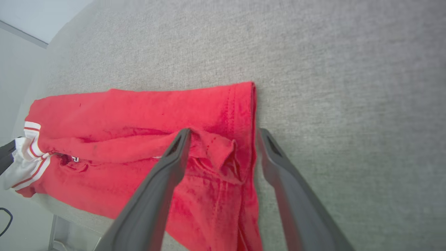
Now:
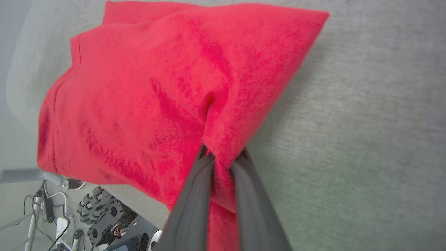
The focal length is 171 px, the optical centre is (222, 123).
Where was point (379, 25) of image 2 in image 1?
[275, 41]
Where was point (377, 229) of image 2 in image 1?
[322, 186]
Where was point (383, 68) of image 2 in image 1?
[285, 67]
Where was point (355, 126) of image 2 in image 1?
[279, 112]
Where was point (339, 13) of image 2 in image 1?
[248, 42]
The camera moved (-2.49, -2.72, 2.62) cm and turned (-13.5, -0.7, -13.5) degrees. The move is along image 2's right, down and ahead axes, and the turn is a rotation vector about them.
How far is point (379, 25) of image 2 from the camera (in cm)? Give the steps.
Match in image 1: (275, 41)
Lens distortion: too large to triangulate
Depth by eye ≈ 8.6 cm
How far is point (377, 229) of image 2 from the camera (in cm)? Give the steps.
Match in image 1: (322, 186)
Lens distortion: too large to triangulate
Depth by eye ≈ 8.2 cm
